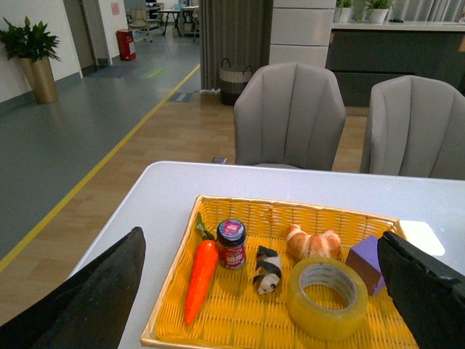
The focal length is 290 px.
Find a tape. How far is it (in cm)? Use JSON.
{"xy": [323, 323], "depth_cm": 37.7}
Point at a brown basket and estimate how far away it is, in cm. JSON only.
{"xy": [236, 318], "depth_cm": 42.2}
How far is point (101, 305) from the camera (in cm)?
7.3
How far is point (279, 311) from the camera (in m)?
0.43
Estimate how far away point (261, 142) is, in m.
1.10
